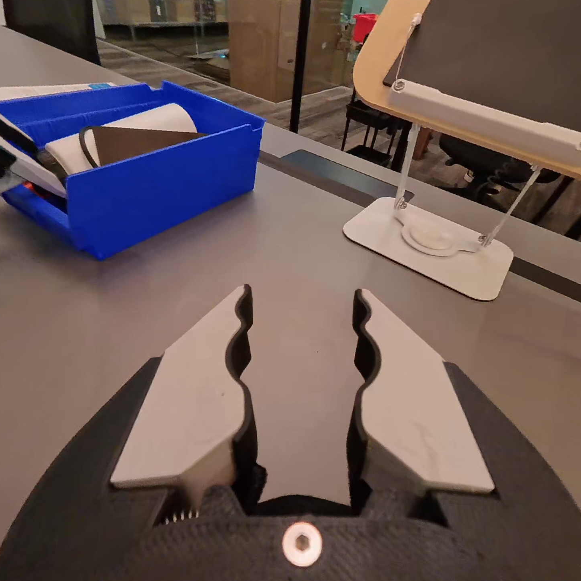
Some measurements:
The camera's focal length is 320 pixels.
Need depth of the point at (12, 413) from the camera.
=> 24.2 centimeters
Looking at this photo, what's the depth of the point at (103, 129)?
=> 43.0 centimeters
What distance separates the point at (32, 314) from the camera?
=> 31.5 centimeters
how far away is the point at (170, 471) from the camera in this shot
=> 6.1 centimeters
From where this photo was taken, how far away is the point at (310, 37)?
=> 338.0 centimeters
Who's farther from the camera here, the point at (13, 174) or the point at (289, 430)?
=> the point at (13, 174)
Calculate the distance from the point at (310, 37) to the point at (12, 413).
=> 402.0 centimeters
